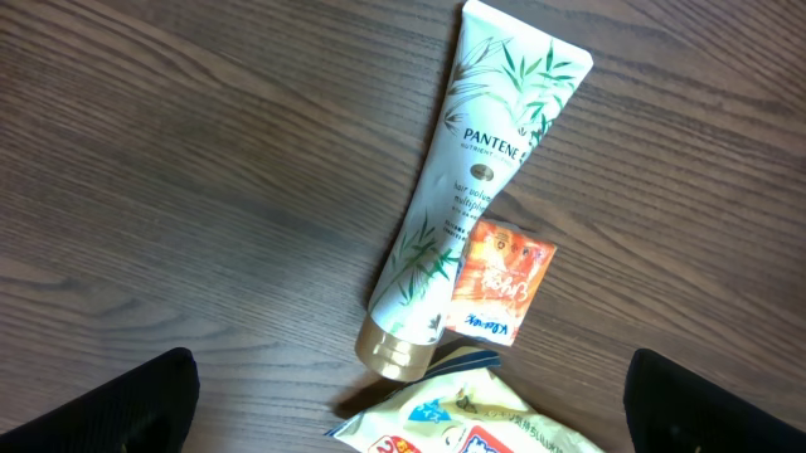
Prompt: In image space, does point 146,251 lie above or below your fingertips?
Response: In the photo, point 146,251 is above the fingertips.

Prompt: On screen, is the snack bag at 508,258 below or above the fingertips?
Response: The snack bag at 508,258 appears above the fingertips in the image.

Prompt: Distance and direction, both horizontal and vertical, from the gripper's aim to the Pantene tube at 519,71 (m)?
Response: 0.060 meters to the right and 0.052 meters up, then it's aligned.

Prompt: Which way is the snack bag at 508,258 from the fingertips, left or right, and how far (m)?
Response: Looks like 0.063 meters to the right.

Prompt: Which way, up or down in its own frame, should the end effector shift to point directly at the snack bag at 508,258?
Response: In the gripper frame, the vertical direction toward the snack bag at 508,258 is down.

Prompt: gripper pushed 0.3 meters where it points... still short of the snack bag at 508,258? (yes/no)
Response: no

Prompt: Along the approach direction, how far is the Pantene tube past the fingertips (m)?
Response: The Pantene tube: 0.157 meters.

